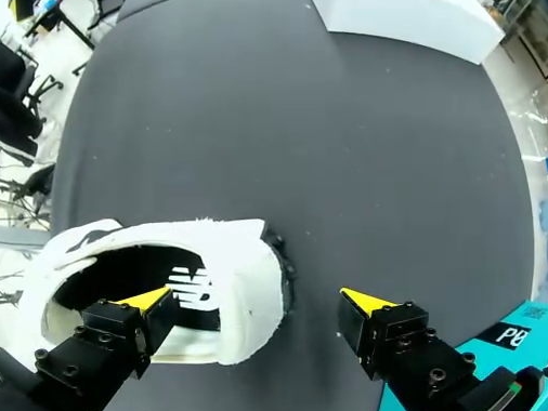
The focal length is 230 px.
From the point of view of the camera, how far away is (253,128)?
20.2 cm

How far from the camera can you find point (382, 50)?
0.215m

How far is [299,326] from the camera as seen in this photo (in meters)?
0.175

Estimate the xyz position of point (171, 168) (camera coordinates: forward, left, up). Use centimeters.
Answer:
(20.0, 9.6, 3.6)

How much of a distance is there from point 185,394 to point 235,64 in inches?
14.22

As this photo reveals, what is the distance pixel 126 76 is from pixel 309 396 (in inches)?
17.13

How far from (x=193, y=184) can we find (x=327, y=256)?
0.435 feet

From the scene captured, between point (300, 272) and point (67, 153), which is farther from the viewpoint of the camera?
point (67, 153)

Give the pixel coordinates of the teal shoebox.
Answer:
[514, 340]

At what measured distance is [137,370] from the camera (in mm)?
55

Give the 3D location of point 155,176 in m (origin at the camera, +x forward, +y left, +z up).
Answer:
(0.200, 0.114, 0.029)

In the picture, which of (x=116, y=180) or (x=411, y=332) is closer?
(x=411, y=332)

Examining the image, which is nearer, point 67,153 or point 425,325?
point 425,325

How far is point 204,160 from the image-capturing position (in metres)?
0.200

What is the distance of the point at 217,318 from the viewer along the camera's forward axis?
13.4cm

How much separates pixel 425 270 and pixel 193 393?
260 mm

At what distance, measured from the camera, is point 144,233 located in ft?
0.359

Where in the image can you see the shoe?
(222, 241)

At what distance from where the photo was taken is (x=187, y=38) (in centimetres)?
23.0
